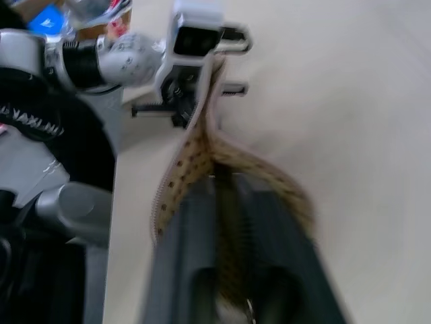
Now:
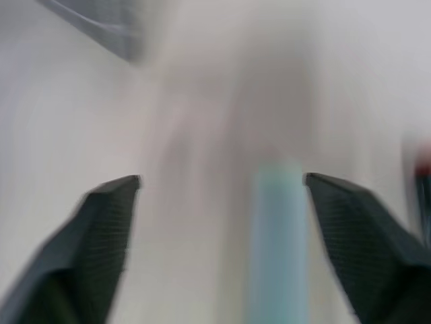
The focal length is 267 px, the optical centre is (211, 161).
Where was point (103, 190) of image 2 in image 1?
on the gripper
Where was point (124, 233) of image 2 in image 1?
on the gripper
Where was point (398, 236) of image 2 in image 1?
on the gripper
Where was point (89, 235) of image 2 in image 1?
on the gripper
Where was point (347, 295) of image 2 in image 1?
on the gripper
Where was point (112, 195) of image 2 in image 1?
on the gripper
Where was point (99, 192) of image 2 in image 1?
on the gripper
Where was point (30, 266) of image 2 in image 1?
on the gripper
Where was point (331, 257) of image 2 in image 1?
on the gripper
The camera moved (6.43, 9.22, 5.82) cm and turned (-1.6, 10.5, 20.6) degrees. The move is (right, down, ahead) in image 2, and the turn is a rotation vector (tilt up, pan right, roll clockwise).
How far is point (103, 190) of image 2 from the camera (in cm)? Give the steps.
Match in image 1: it moves with the camera, so can't triangulate
Depth: about 7.5 cm
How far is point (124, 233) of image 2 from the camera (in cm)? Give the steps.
Match in image 1: it moves with the camera, so can't triangulate
Depth: about 8.2 cm
